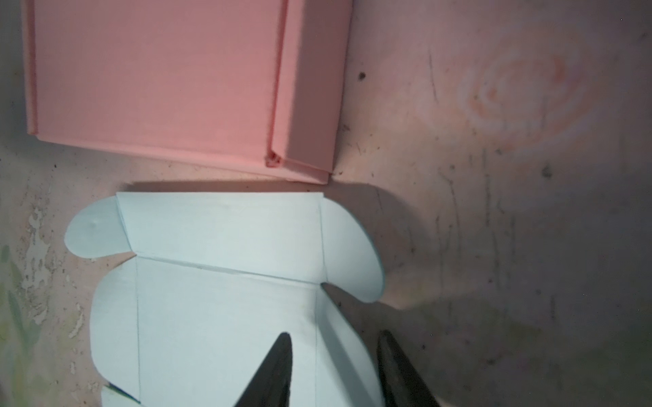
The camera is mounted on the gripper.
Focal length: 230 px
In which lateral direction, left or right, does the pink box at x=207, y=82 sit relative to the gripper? left
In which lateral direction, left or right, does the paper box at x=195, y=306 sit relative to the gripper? left
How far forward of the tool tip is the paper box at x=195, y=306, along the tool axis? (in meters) about 0.038 meters
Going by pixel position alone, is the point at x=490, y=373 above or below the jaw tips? below
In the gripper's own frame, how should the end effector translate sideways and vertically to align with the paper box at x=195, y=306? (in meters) left: 0.080 meters and down: 0.021 meters
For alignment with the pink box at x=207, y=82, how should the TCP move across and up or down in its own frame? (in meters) left: 0.039 meters and up: 0.089 meters
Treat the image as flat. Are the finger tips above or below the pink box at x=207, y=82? below
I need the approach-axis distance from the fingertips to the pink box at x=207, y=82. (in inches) about 0.9 inches
